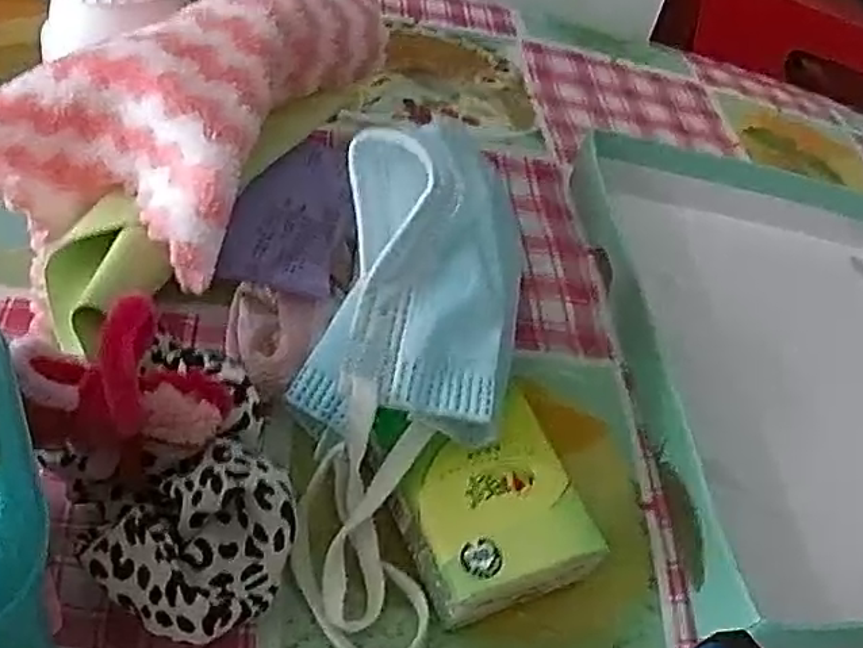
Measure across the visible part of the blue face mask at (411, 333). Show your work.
Actual size ≈ 14.2 cm
Endpoints: (334, 647), (463, 128)
Apparent size = √((463 - 334)² + (647 - 128)²) = 535 px
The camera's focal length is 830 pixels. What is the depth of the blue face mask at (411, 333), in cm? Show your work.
Distance = focal length × actual size / apparent size = 830 × 14.2 / 535 = 22.0 cm
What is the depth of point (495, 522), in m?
0.212
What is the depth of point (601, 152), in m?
0.340
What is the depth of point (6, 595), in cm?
12.7
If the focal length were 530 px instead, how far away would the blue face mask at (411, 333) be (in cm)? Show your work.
Distance = focal length × actual size / apparent size = 530 × 14.2 / 535 = 14.1 cm
